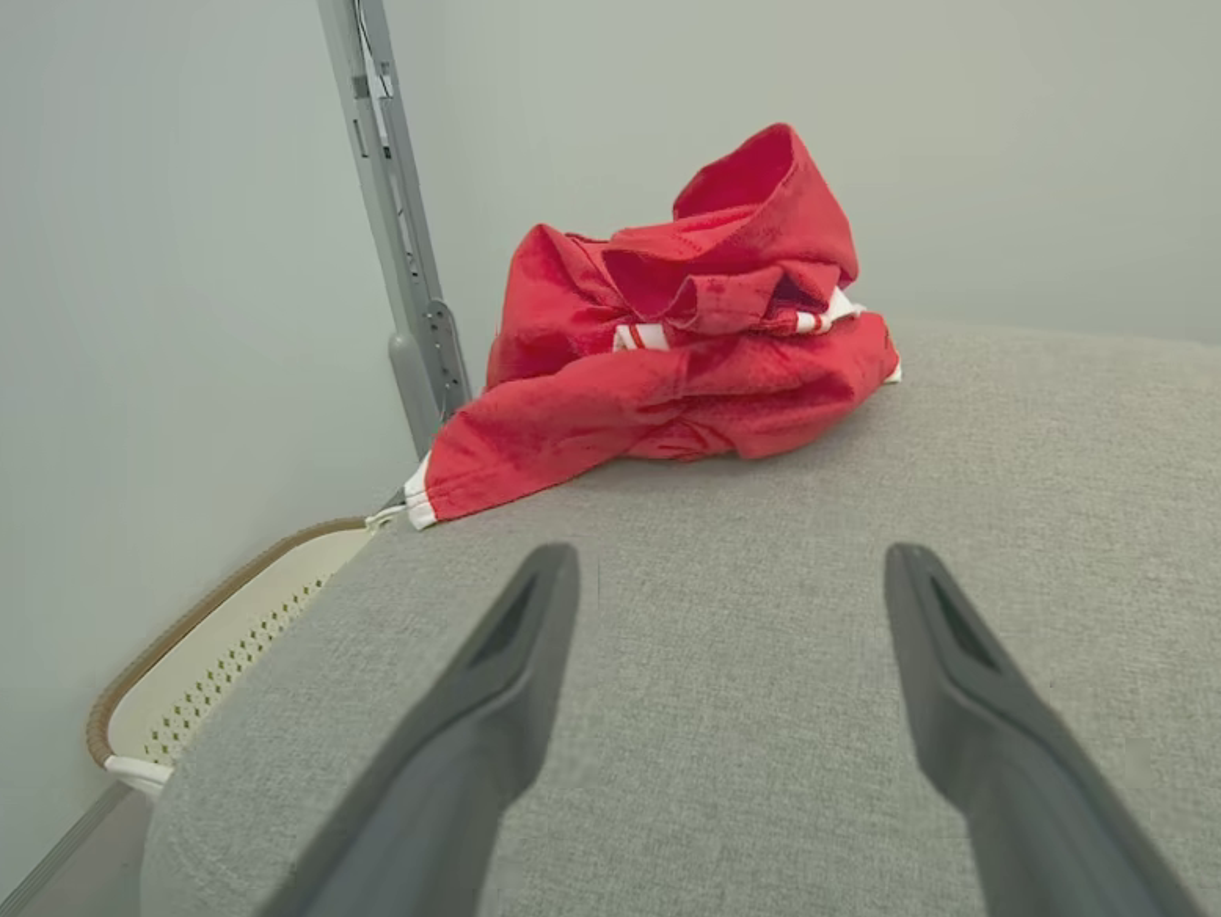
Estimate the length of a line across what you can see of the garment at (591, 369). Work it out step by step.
Real size ≈ 22.3 cm
Edge pixels: (438, 435), (856, 256)
Size in pixels = √((856 - 438)² + (435 - 256)²) = 455 px
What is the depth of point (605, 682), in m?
0.277
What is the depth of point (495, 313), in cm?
98.1
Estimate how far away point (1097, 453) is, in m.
0.368
